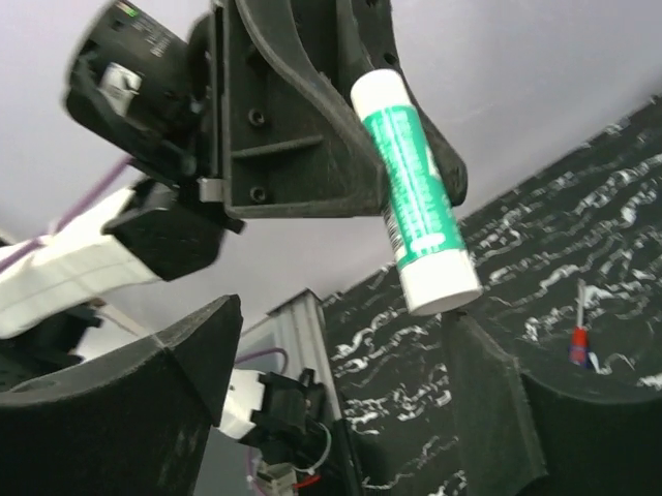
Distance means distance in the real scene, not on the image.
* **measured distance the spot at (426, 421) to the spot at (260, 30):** 503 millimeters
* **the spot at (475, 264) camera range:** 667 millimeters
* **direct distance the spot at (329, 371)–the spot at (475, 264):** 276 millimeters
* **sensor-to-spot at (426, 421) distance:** 544 millimeters
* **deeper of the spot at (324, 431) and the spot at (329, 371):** The spot at (329, 371)
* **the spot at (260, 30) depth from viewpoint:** 159 millimeters
